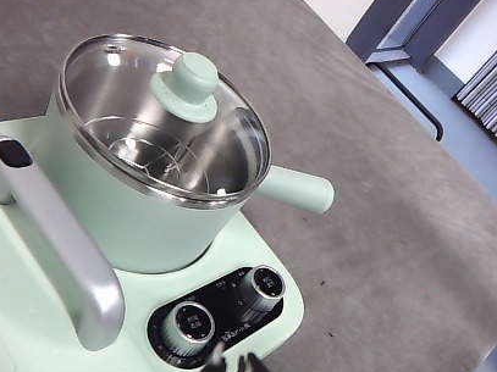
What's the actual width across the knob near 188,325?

3.3 cm.

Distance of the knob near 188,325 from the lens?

37.8 cm.

